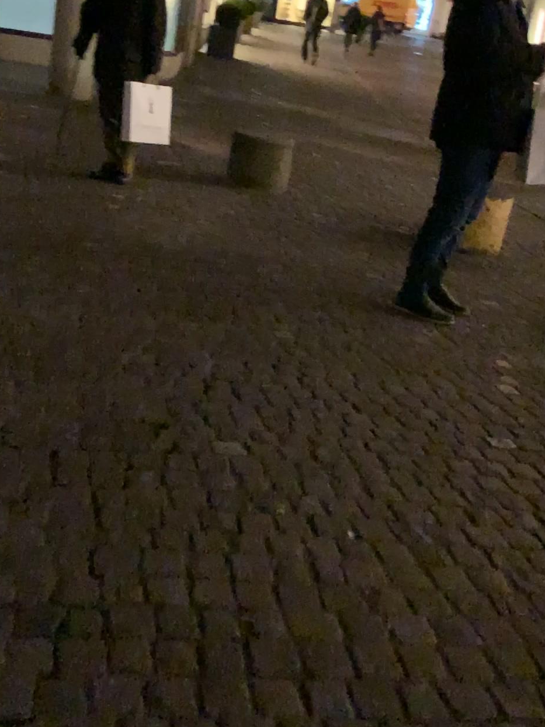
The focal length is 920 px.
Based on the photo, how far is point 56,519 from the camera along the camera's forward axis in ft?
7.43

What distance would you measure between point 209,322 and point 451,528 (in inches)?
65.2

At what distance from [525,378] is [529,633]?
1.90 meters

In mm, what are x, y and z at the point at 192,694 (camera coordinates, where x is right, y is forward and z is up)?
(-153, 1773, -630)

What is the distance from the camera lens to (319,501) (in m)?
2.59

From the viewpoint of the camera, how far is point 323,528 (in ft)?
8.06

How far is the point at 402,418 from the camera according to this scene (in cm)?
329

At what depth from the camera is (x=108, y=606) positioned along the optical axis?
6.48ft

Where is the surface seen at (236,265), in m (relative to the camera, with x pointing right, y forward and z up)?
(-0.19, 4.80, 0.51)

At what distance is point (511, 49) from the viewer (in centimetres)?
405

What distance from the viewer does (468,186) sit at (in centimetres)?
427

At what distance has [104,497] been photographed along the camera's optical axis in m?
2.41

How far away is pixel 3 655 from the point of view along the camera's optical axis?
177 cm

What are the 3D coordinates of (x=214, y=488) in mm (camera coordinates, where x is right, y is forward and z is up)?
(-161, 2554, -344)

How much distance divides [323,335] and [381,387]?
540mm
